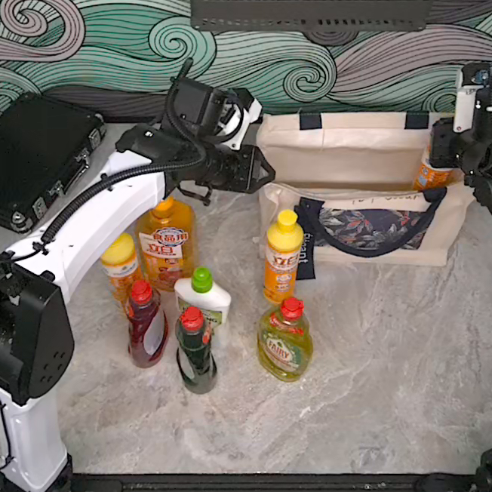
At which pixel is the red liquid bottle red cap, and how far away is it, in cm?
(149, 329), 79.3 cm
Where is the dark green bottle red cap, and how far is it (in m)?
(198, 369), 0.775 m
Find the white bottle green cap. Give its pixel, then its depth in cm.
(200, 290), 78.5 cm
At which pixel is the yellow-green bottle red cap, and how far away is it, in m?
(287, 345), 0.789 m
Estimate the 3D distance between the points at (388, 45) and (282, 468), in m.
0.807
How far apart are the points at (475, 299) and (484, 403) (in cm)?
17.7
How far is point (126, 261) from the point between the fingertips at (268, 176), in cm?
24.8
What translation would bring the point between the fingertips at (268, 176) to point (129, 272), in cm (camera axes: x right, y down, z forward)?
-21.0, 14.3, -2.6
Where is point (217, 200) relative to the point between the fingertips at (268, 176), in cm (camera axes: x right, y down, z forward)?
-8.3, 5.2, 25.6
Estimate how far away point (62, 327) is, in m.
0.495
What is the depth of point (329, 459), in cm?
79.8
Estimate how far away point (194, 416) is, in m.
0.832
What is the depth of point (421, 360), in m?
0.890
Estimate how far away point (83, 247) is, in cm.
51.7
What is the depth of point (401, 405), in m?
0.844
